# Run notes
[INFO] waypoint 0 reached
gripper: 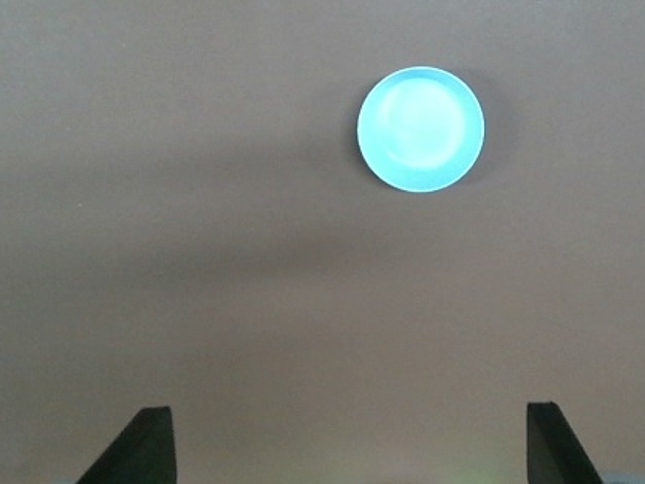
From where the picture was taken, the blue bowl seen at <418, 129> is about 0.59 m away.
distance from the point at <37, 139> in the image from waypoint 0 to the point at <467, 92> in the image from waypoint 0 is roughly 0.45 m
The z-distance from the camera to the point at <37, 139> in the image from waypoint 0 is 0.66 m.
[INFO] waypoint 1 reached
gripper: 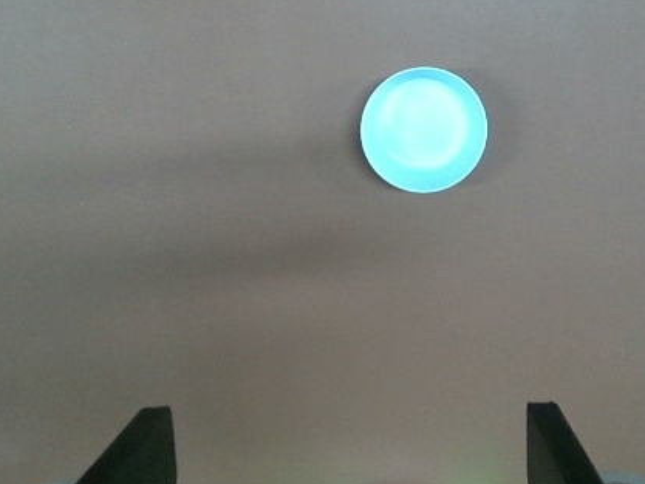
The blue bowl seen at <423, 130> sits 0.59 m from the camera.
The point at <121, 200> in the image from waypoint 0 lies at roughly 0.66 m from the camera.
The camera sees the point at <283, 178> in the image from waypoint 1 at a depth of 0.63 m.
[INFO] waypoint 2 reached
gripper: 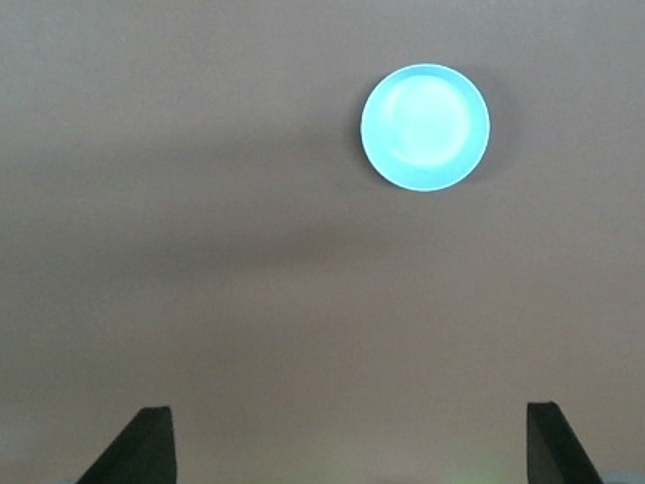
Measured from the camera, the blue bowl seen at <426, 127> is 0.58 m away.
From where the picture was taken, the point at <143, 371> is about 0.73 m away.
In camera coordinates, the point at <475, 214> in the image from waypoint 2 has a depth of 0.61 m.
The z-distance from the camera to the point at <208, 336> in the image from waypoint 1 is 0.70 m.
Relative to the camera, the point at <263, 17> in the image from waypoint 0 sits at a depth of 0.58 m.
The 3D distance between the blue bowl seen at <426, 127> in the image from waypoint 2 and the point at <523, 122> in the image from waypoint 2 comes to 0.10 m.
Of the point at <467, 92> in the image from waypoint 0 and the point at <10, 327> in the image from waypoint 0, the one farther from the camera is the point at <10, 327> in the image from waypoint 0.
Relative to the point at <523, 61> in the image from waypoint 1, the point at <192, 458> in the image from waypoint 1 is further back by 0.21 m.
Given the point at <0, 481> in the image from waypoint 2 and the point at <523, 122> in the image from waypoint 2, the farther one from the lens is the point at <0, 481> in the image from waypoint 2.
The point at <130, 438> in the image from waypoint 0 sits 0.14 m from the camera.
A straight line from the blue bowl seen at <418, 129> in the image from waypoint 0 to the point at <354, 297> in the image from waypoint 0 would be 0.20 m long.
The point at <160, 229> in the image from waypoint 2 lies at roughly 0.66 m from the camera.
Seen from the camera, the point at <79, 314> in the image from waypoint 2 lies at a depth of 0.71 m.
